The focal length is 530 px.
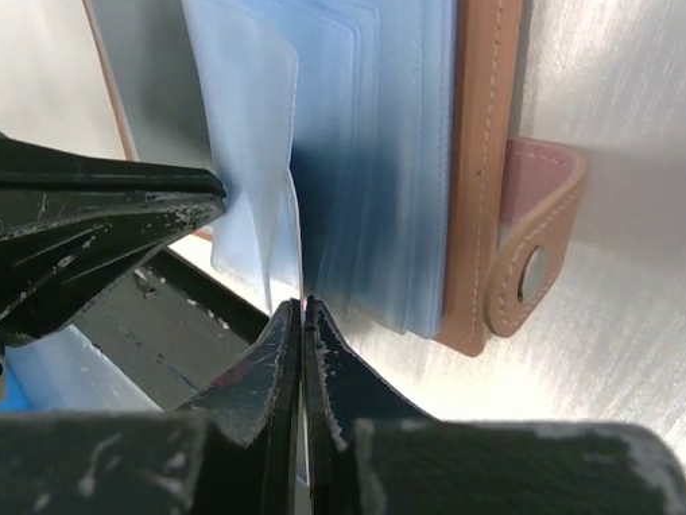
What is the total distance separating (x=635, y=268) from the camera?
112 mm

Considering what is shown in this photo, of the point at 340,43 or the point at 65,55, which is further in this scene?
the point at 65,55

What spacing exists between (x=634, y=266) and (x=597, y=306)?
0.54 inches

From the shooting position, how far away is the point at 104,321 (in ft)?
1.099

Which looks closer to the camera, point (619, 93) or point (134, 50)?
point (619, 93)

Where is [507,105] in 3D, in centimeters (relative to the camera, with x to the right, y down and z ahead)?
(3.4, -3.1, 10.8)

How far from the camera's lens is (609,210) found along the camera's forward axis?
109 mm

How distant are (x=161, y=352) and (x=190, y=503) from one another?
28.6cm

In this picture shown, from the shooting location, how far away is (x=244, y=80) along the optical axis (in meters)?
0.137

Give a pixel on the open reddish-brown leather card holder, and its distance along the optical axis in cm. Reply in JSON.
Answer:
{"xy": [487, 115], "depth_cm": 11.1}

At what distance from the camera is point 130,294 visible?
29.2 cm

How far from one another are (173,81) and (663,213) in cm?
14.3

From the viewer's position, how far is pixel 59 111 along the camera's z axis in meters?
0.250

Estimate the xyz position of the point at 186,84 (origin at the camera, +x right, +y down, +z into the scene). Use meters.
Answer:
(-0.050, -0.055, 0.164)

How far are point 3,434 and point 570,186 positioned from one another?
94mm

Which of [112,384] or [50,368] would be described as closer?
[112,384]

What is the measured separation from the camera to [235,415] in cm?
7.2

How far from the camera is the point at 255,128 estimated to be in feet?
0.466
